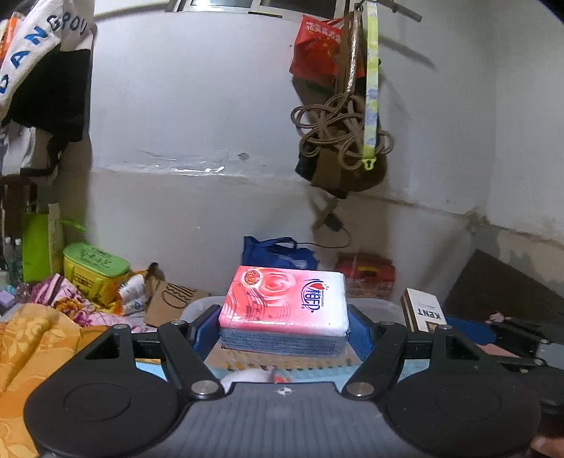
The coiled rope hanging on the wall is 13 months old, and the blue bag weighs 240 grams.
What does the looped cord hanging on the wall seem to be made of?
Brown rope
Where along the depth axis is the spot at (298, 46), counting from the camera?
602 millimetres
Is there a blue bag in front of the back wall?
Yes, there is a blue bag by the back wall.
how about the spot at (118, 133), is it farther than 2000 millimetres from the camera
No
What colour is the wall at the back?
The wall at the back is a whitish grey.
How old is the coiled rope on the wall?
The coiled rope is 13 months old.
From the viewpoint of this shot, is the spot at (284, 307) under 300 millimetres away?
Yes
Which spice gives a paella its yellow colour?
Saffron
